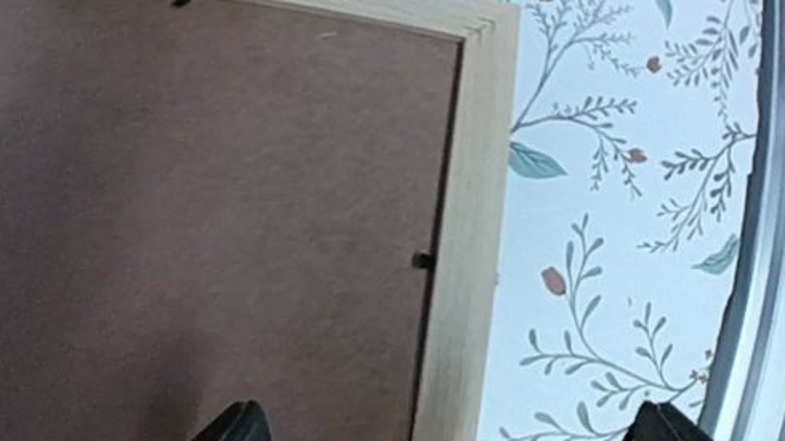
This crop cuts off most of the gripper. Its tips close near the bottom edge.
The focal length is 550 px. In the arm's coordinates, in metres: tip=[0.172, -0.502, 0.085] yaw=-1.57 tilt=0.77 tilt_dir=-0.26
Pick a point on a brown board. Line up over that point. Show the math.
Brown board: at (189, 191)
Where the gripper would land: (404, 396)
Error right in the picture ≈ -0.065 m
Error up in the picture ≈ 0.057 m
Picture right, in the arm's axes = (cos(yaw), sin(yaw)) = (cos(-1.57), sin(-1.57)) = (0.001, -1.000)
Picture up, in the arm's axes = (-sin(yaw), cos(yaw)) = (1.000, 0.001)
Move = error right × picture right + error up × picture up = -0.065 × (0.001, -1.000) + 0.057 × (1.000, 0.001) = (0.057, 0.065) m
Goal = tip + move = (0.172, -0.502) + (0.057, 0.065) = (0.229, -0.437) m
Length of the move = √(0.057² + 0.065²) = 0.086 m
Already lined up (within 0.02 m)? 0.086 ≥ 0.02, so no
